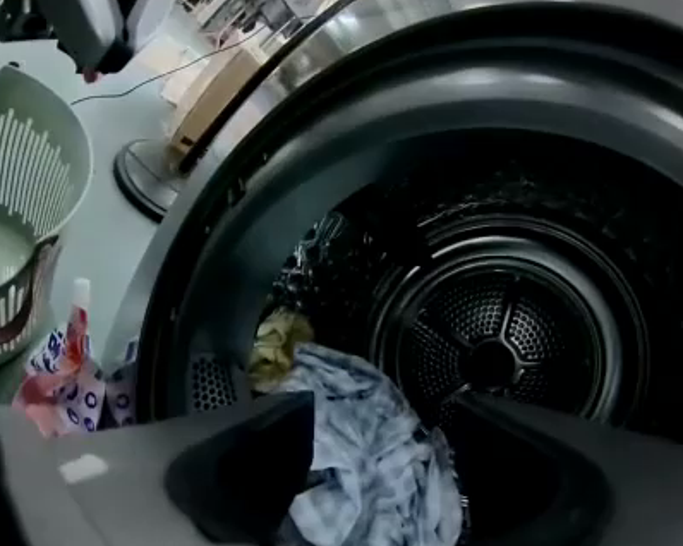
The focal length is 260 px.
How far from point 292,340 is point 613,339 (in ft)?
1.803

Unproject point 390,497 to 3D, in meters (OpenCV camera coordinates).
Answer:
(0.037, 0.203, 0.189)

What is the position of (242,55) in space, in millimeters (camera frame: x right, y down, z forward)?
(-359, -725, 716)

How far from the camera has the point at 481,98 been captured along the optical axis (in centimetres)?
8.1

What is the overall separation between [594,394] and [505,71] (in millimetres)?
557

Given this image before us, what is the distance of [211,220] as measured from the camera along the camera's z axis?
7.23 inches

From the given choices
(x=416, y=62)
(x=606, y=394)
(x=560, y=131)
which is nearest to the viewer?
(x=560, y=131)

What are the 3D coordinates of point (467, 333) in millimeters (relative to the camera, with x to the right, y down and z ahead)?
(254, 127, 481)

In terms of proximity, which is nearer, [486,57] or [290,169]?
[486,57]

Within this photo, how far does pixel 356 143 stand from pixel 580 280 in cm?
49.7

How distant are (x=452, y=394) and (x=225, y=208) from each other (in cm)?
51.7

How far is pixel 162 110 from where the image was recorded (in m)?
0.963

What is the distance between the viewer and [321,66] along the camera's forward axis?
0.132 m

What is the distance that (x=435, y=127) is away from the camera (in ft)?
0.323

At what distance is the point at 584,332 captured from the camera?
0.351 m

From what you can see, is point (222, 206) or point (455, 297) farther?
point (455, 297)

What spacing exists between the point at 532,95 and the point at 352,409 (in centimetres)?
28.6

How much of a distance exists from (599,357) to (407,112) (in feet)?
1.780

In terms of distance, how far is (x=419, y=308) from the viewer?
21.50 inches

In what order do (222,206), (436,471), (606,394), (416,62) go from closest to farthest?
(416,62)
(222,206)
(436,471)
(606,394)

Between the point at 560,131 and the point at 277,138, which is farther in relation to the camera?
the point at 277,138

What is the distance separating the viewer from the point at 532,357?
402 millimetres

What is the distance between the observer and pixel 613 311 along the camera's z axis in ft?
1.021
